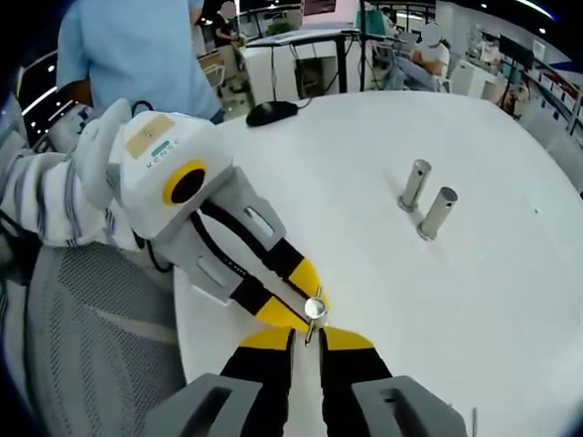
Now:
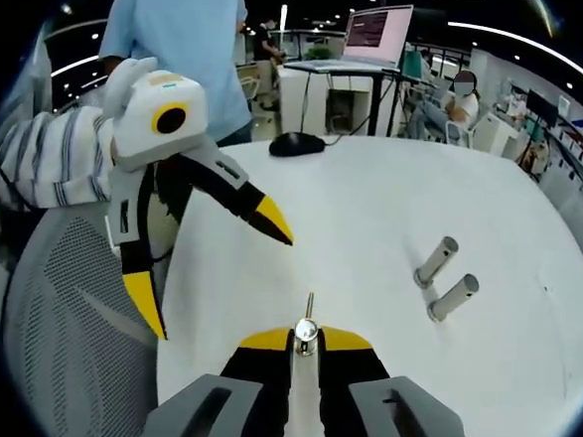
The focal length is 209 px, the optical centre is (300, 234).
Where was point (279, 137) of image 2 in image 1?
[253, 110]
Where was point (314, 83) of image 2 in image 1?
[279, 57]
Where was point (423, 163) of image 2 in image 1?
[394, 109]
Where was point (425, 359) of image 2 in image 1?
[425, 275]
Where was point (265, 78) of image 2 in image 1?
[230, 63]
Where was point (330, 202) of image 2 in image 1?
[310, 154]
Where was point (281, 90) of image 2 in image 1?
[248, 70]
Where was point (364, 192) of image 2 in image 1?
[340, 141]
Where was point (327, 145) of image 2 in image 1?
[300, 108]
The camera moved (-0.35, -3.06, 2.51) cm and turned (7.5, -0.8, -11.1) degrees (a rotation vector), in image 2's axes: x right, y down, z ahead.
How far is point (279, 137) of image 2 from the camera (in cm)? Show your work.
Match in image 1: (253, 110)
Lens distortion: too large to triangulate
Depth by eye ≈ 37.4 cm
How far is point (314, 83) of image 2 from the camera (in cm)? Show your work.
Match in image 1: (279, 57)
Lens distortion: too large to triangulate
Depth by eye ≈ 142.5 cm
